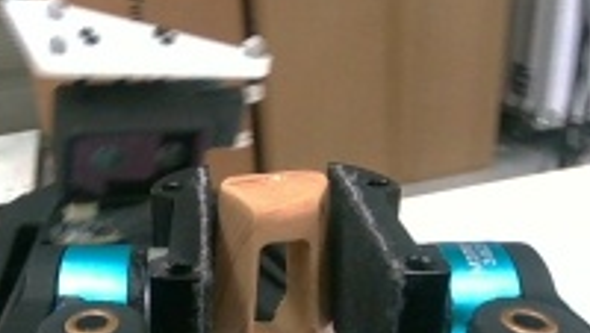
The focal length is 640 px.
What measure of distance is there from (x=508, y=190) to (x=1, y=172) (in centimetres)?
187.0

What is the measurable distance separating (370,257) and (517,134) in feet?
7.66

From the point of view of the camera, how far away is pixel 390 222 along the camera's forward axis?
0.09 m

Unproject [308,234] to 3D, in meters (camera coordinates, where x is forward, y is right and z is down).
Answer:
(0.098, 0.002, 0.010)

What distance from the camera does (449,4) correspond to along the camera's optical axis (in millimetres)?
1918

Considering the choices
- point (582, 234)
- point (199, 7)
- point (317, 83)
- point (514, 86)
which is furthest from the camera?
point (514, 86)

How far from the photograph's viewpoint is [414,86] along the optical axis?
6.425ft

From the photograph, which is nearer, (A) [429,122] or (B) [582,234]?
(B) [582,234]

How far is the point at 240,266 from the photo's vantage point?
0.10 metres

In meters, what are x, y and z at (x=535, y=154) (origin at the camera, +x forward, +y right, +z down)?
(2.210, 0.766, -0.035)

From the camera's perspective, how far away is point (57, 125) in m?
0.17

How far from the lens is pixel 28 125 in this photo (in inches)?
90.37

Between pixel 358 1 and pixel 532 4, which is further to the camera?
pixel 532 4

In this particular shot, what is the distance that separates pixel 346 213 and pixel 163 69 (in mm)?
120

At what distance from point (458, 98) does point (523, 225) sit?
4.927 feet

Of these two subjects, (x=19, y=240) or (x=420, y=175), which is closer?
(x=19, y=240)

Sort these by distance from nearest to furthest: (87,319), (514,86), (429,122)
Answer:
1. (87,319)
2. (429,122)
3. (514,86)

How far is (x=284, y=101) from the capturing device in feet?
5.86

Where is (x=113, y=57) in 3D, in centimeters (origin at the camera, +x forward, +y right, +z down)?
(19.4, -5.6, -3.4)

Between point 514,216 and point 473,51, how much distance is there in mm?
1488

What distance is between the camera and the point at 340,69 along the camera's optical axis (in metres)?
1.83

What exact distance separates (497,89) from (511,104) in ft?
0.82

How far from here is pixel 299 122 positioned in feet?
6.01
